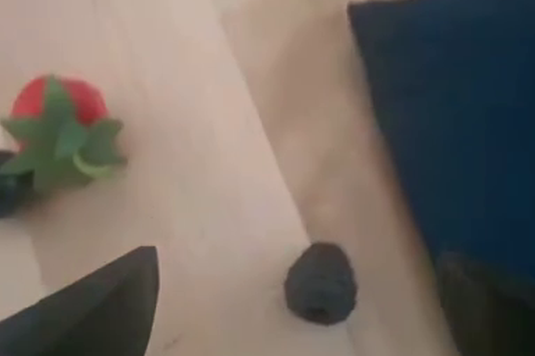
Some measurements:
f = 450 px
Q1. In this gripper-camera shot, is the red strawberry at [57, 116] positioned within 5 cm of the fingertips, measured point to point? Return a boolean.
A1. False

Q2. Gripper needs to line up with the navy rectangle. Right or left?
A2. Right.

Q3. To reach the dark bumpy berry, does the navy rectangle need to go left or right, judging by the image?
A3. Left.

Q4. Determine whether the red strawberry at [57, 116] is down or up from the dark bumpy berry in the image.
A4. Up.

